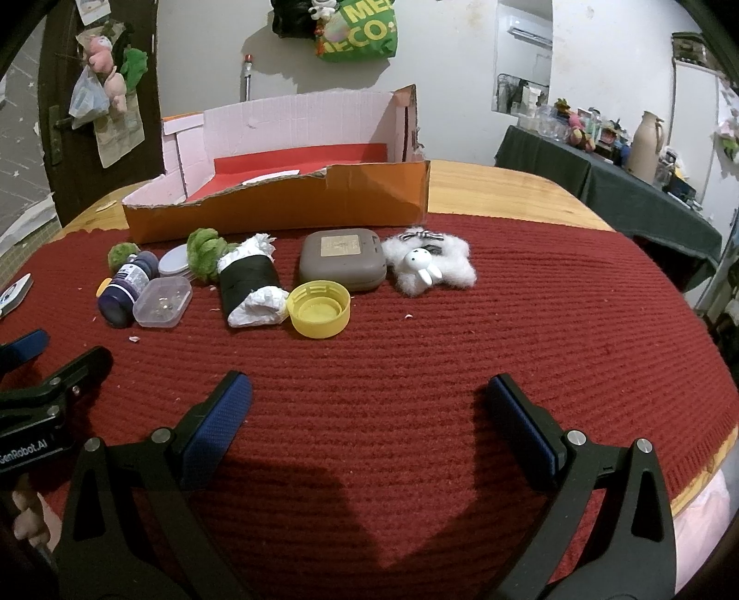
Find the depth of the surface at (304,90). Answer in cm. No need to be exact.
98cm.

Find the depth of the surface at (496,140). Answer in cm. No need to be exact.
105cm.

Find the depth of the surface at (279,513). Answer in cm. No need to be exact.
7cm.

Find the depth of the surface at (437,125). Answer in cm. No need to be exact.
105cm.

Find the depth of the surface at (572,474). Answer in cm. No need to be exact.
5cm.

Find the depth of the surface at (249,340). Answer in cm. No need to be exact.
13cm.

